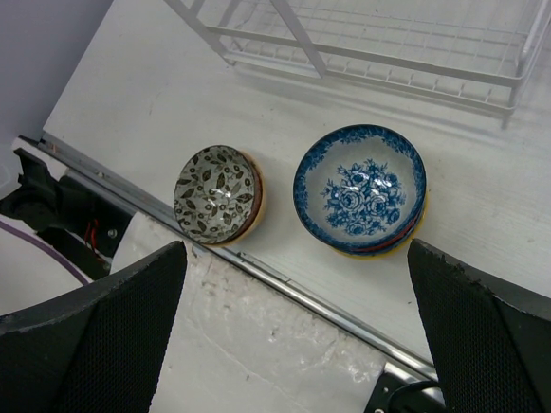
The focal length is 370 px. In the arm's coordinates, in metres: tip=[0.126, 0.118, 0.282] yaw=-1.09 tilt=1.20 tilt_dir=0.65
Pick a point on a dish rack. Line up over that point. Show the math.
Dish rack: pixel (449, 29)
Going straight down, the gripper lands at: (405, 276)
Gap right in the image ~ 0.074 m
Gap up in the image ~ 0.285 m
Image right, in the arm's axes = (cos(yaw), sin(yaw)) = (cos(-1.09), sin(-1.09)) = (0.462, -0.887)
Image up, in the arm's axes = (-sin(yaw), cos(yaw)) = (0.887, 0.462)
Move = gap right * image right + gap up * image up = 0.074 * (0.462, -0.887) + 0.285 * (0.887, 0.462) = (0.287, 0.066) m
Goal = tip + move = (0.126, 0.118) + (0.287, 0.066) = (0.413, 0.184) m
Length of the move = sqrt(0.287**2 + 0.066**2) = 0.294 m
Already lined up (within 0.02 m)? 0.294 >= 0.02, so no
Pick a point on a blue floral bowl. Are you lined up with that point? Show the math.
Blue floral bowl: pixel (359, 183)
Going straight down, the gripper lands at: (405, 276)
Gap right in the image ~ -0.028 m
Gap up in the image ~ 0.087 m
Image right, in the arm's axes = (cos(yaw), sin(yaw)) = (cos(-1.09), sin(-1.09)) = (0.462, -0.887)
Image up, in the arm's axes = (-sin(yaw), cos(yaw)) = (0.887, 0.462)
Move = gap right * image right + gap up * image up = -0.028 * (0.462, -0.887) + 0.087 * (0.887, 0.462) = (0.064, 0.065) m
Goal = tip + move = (0.126, 0.118) + (0.064, 0.065) = (0.190, 0.183) m
Length of the move = sqrt(0.064**2 + 0.065**2) = 0.091 m
Lined up (within 0.02 m)? 0.091 >= 0.02, so no
